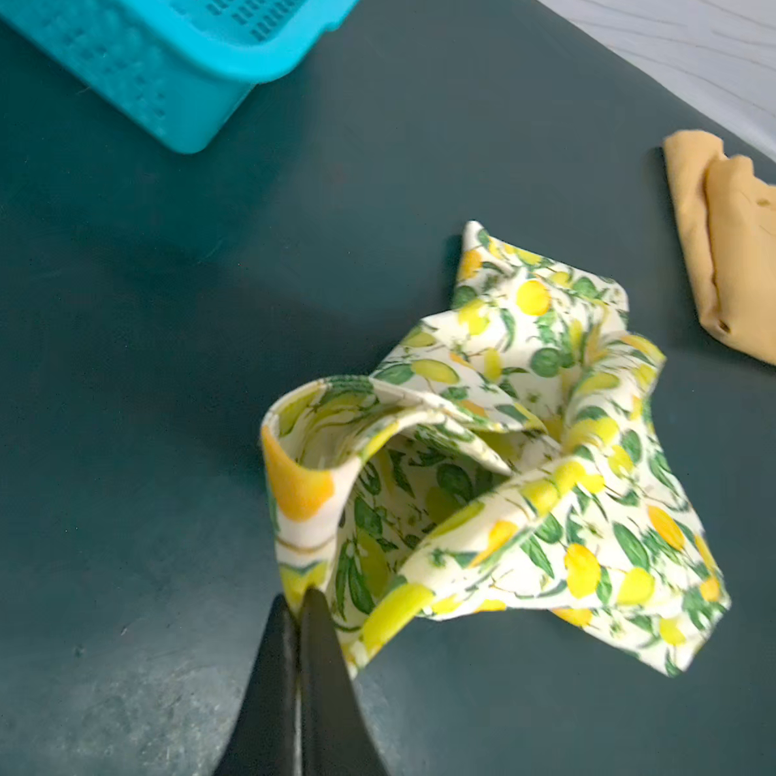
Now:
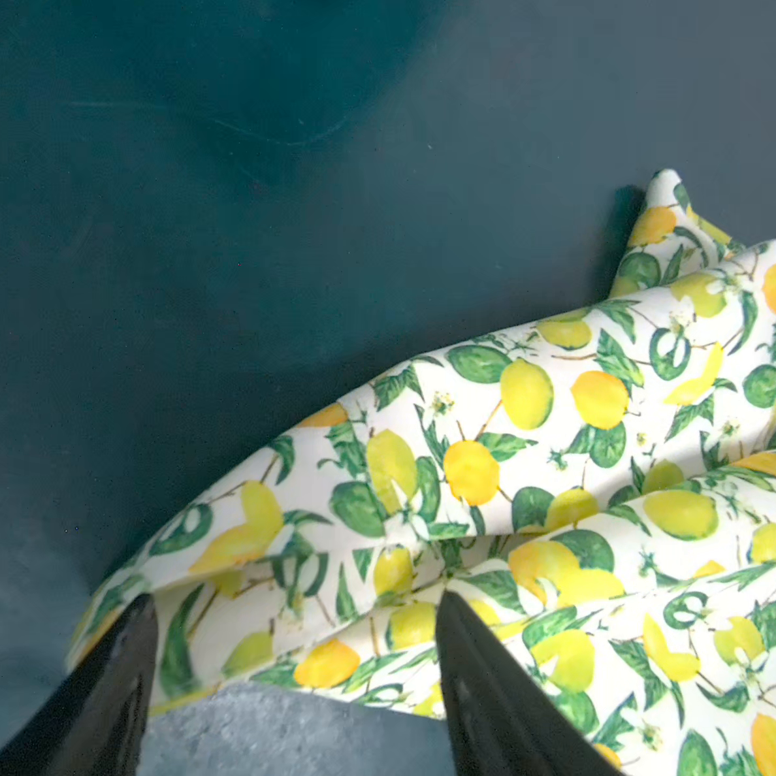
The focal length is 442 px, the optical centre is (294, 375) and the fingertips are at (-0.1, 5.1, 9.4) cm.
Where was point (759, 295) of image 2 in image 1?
[514, 308]
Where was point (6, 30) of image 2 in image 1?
out of view
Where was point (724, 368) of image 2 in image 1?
[503, 362]
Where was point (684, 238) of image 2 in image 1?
[489, 269]
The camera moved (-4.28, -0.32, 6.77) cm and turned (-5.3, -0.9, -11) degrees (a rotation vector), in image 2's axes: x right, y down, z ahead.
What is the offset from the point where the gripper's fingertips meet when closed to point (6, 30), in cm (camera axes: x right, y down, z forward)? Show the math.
Same point in image 1: out of view, so can't triangulate
Estimated depth ≈ 14.4 cm
Right of the camera ≈ -9.4 cm
Down from the camera ≈ -10.6 cm
Offset = (right, down, depth) - fingertips = (-9.4, -10.6, 14.4) - (-0.1, 5.1, 9.4) = (-9.3, -15.7, 5.0) cm
Would the fingertips close on that exact spot? no
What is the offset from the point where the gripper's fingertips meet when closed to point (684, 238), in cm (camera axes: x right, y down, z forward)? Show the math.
Same point in image 1: (489, 269)
Lens distortion: small
With the camera's turn undone = (489, 269) rotated by (5.3, 0.9, 11) degrees = (523, 266)
Shift in x = 523 - 684 = -161 px
Pixels from centre = 523 - 294 = 229 px
Depth = (focal length · move right - pixels from centre · move ahead) / shift = (442 · (-4.28) - 229 · 6.77) / (-161) = (-1891.76 - 1550.33) / (-161) = -3442.09 / (-161) = 21.4 cm
Right of the camera ≈ 19.0 cm
Down from the camera ≈ -6.3 cm
Offset = (right, down, depth) - fingertips = (19.0, -6.3, 21.4) - (-0.1, 5.1, 9.4) = (19.1, -11.4, 12.0) cm
Would the fingertips close on that exact spot? no
